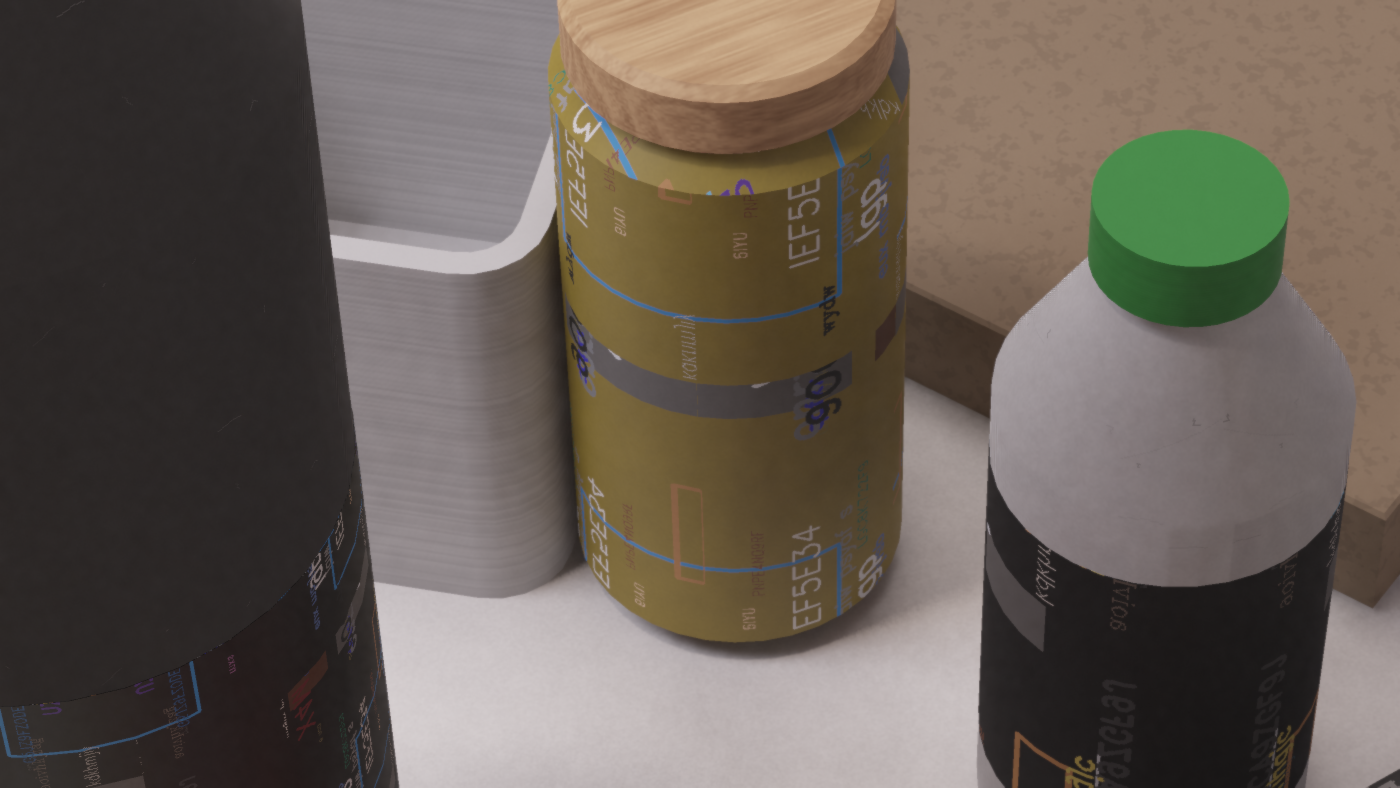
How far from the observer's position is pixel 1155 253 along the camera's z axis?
0.62 metres

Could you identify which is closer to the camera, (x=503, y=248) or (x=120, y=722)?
(x=120, y=722)

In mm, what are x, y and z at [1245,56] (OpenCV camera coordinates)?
(108, -67, 822)

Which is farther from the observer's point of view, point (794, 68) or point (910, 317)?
point (910, 317)

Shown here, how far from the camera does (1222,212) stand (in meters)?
0.63

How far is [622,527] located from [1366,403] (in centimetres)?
13.9

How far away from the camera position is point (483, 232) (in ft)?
2.70

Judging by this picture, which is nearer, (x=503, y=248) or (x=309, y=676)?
(x=309, y=676)

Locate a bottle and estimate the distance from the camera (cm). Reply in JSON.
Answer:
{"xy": [1164, 492], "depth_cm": 64.0}

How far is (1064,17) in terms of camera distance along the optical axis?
2.727 ft

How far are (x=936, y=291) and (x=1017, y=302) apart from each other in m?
0.01

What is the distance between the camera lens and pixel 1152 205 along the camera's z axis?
0.63m

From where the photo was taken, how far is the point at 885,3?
66.8cm

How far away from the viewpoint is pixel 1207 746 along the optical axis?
0.68 m

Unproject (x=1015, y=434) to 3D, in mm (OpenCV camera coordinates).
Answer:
(50, 6, 653)

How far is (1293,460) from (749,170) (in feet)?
0.32

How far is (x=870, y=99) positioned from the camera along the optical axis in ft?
2.21

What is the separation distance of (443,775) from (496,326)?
0.274 feet
